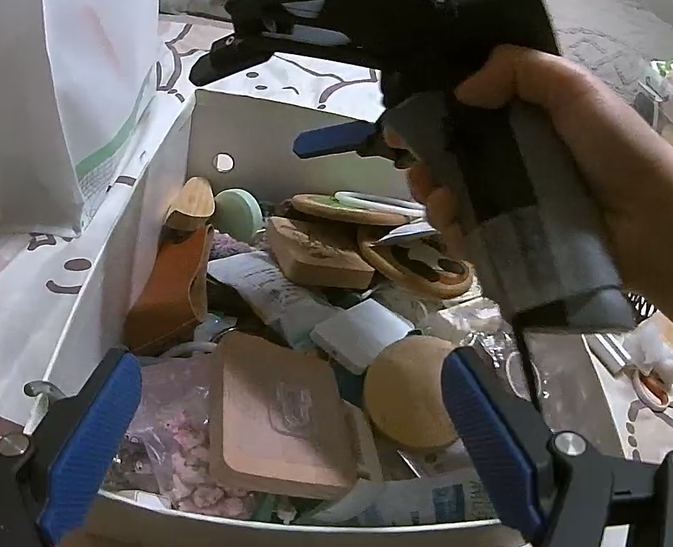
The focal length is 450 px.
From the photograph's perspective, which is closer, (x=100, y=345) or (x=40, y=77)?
(x=100, y=345)

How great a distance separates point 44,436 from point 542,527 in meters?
0.098

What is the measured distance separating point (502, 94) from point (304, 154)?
15.7cm

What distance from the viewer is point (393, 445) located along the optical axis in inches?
8.72

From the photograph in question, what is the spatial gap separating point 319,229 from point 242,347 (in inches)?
5.95

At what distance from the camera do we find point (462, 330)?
0.864 feet

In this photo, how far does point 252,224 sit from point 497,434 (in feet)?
0.928

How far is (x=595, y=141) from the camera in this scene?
0.419 feet

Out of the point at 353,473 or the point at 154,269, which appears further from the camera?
the point at 154,269

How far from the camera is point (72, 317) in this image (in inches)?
5.99

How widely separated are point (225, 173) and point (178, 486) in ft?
0.911

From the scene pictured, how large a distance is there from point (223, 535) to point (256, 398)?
6.3 cm

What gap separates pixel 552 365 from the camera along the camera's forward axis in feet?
0.827

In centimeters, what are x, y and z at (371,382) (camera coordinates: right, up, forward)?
(2.0, -5.9, 23.8)

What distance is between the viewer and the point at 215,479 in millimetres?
158

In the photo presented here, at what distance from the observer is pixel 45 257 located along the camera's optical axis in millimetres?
295

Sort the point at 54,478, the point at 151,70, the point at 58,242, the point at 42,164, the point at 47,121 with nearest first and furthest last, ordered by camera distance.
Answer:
the point at 54,478, the point at 47,121, the point at 42,164, the point at 58,242, the point at 151,70

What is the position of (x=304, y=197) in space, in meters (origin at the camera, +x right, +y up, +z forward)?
(-0.025, 0.060, 0.350)

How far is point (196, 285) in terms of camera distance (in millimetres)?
258

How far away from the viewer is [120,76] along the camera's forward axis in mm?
315

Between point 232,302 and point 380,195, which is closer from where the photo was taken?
point 232,302

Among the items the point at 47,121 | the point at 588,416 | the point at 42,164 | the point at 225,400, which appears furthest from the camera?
the point at 42,164

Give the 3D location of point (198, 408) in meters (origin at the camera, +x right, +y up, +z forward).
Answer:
(-0.066, -0.067, 0.204)
